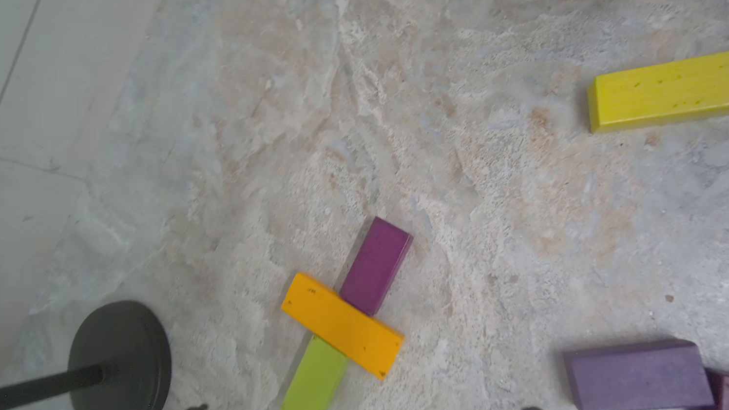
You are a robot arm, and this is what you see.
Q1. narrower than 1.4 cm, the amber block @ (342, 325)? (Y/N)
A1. N

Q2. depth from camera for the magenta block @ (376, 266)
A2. Around 22.4 cm.

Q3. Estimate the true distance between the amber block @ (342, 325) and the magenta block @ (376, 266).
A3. Straight line: 4.5 cm.

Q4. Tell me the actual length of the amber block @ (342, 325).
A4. About 8.8 cm, I think.

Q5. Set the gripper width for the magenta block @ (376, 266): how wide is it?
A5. Maybe 3.0 cm.

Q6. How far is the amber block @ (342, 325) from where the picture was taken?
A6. About 22.6 cm.

